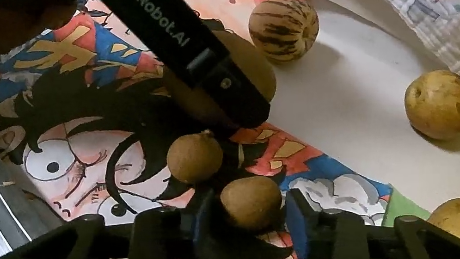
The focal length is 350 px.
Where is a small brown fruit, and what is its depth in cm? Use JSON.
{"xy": [251, 202], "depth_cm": 15.1}
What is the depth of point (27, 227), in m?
0.121
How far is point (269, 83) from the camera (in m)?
0.192
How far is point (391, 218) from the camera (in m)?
0.182
